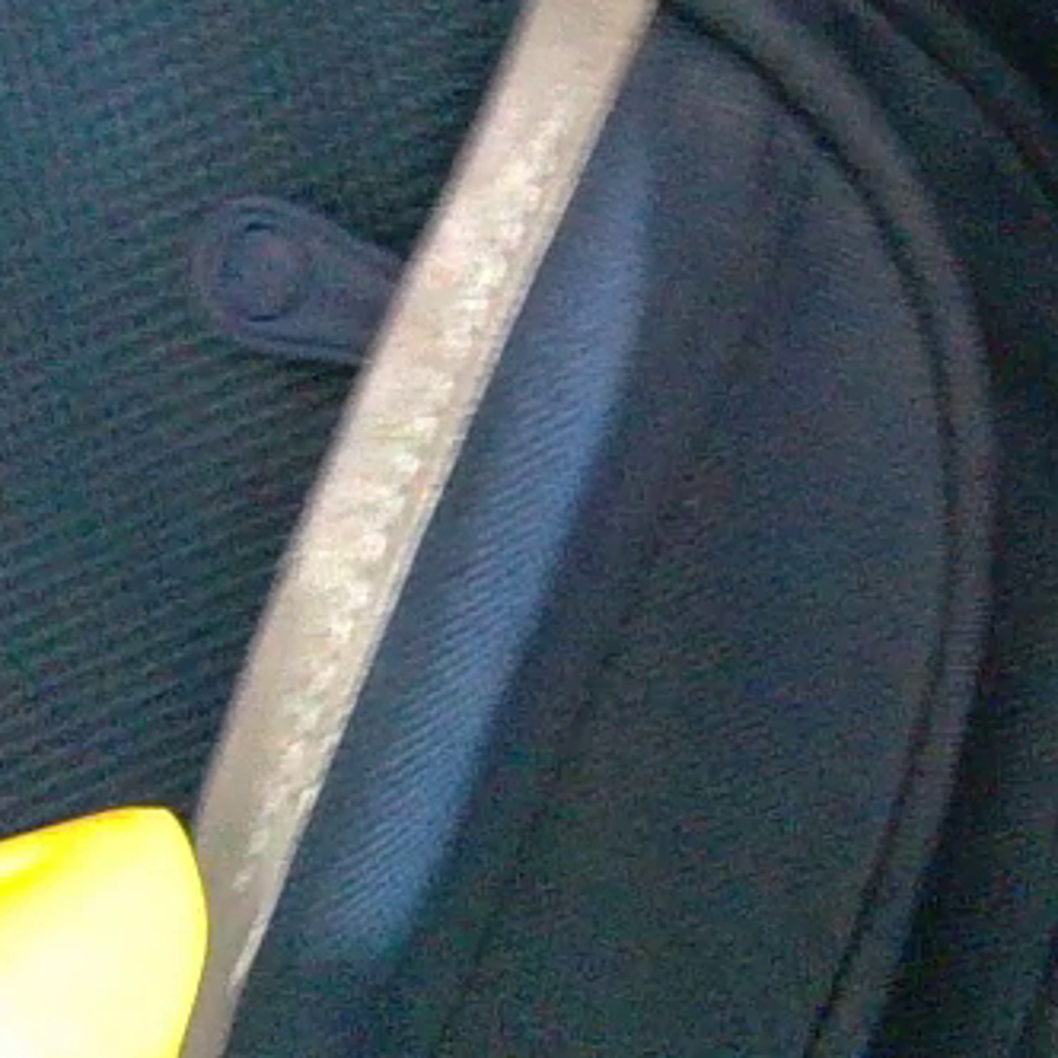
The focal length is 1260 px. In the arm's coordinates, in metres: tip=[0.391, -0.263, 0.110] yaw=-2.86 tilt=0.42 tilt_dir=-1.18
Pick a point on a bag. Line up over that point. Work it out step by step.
Bag: pixel (944, 521)
Going straight down, the gripper lands at: (741, 778)
Offset right in the image ≈ 0.019 m
Offset up in the image ≈ 0.024 m
Image right, in the arm's axes = (cos(yaw), sin(yaw)) = (cos(-2.86), sin(-2.86)) = (-0.961, -0.278)
Image up, in the arm's axes = (-sin(yaw), cos(yaw)) = (0.278, -0.961)
Move = offset right · image right + offset up · image up = 0.019 · (-0.961, -0.278) + 0.024 · (0.278, -0.961) = (-0.012, -0.028) m
Goal = tip + move = (0.391, -0.263) + (-0.012, -0.028) = (0.379, -0.291) m
Length of the move = √((-0.012)² + (-0.028)²) = 0.030 m
Already lined up (within 0.02 m)? 0.030 ≥ 0.02, so no
